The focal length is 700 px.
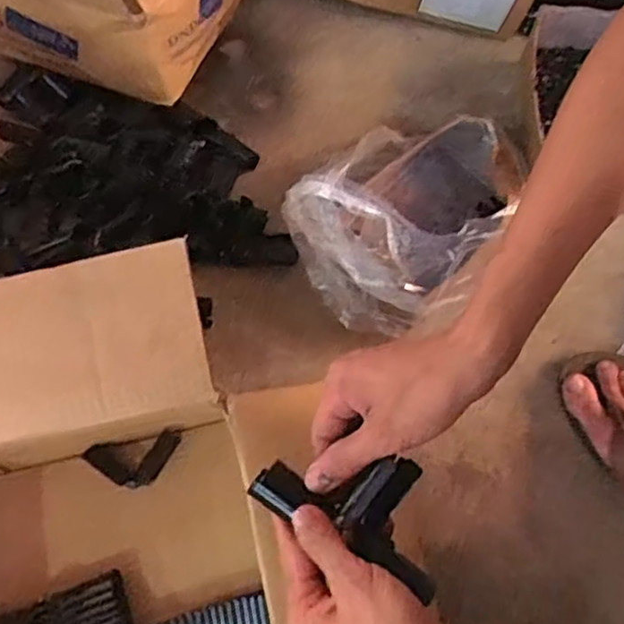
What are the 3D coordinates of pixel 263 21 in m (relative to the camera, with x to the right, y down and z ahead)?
(-0.060, -0.360, 0.852)

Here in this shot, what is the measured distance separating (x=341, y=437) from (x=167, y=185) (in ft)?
1.190

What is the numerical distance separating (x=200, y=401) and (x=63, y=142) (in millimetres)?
329

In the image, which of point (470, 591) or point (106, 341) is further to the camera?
point (470, 591)

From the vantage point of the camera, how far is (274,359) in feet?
2.501

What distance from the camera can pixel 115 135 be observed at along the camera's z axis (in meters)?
0.758

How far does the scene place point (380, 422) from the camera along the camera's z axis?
0.441 meters

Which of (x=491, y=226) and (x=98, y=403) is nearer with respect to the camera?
(x=98, y=403)

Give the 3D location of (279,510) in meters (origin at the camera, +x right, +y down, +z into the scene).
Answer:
(-0.020, 0.126, 0.458)

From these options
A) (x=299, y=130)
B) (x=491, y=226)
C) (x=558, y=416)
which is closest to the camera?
(x=491, y=226)

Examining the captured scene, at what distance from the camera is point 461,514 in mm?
689

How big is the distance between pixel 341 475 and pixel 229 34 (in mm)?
604

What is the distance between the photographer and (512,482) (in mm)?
699

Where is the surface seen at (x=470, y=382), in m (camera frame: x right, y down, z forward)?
(0.095, 0.042, 0.419)

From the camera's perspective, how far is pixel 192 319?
60.1cm

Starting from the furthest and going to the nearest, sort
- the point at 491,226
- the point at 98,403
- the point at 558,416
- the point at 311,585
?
the point at 558,416
the point at 491,226
the point at 98,403
the point at 311,585

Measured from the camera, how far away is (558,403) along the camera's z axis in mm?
717

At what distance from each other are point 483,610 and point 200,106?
0.612 m

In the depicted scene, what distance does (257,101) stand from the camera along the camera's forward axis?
2.632ft

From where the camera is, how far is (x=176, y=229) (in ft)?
2.416

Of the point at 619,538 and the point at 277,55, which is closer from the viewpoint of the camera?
the point at 619,538

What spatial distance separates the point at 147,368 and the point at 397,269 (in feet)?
0.767

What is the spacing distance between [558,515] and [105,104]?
64.2cm
